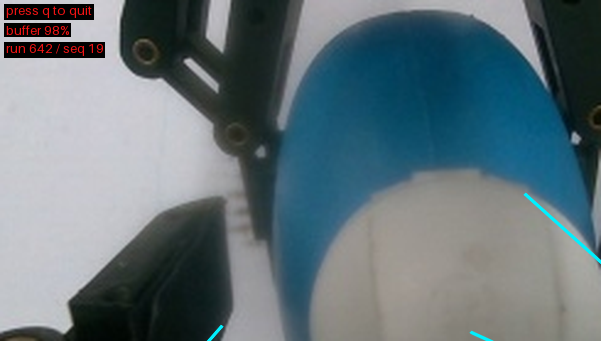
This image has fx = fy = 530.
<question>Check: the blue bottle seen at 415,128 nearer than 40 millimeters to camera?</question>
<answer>No.</answer>
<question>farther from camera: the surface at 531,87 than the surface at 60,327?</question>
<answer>No.</answer>
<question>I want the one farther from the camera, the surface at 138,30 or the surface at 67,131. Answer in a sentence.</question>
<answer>Comparing the surface at 138,30 with the surface at 67,131, the object at greater depth is the surface at 67,131.</answer>
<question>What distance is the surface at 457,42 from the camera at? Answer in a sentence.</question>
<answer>Seen from the camera, the surface at 457,42 lies at a depth of 89 millimeters.</answer>
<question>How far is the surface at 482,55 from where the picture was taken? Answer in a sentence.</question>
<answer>The photo places the surface at 482,55 at a depth of 84 millimeters.</answer>
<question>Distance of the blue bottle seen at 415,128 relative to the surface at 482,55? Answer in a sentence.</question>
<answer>The straight-line distance between the surface at 482,55 and the blue bottle seen at 415,128 is 19 millimeters.</answer>
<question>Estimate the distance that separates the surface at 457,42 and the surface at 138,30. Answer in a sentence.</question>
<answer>Measured in 3D, the distance from the surface at 457,42 to the surface at 138,30 is 51 millimeters.</answer>
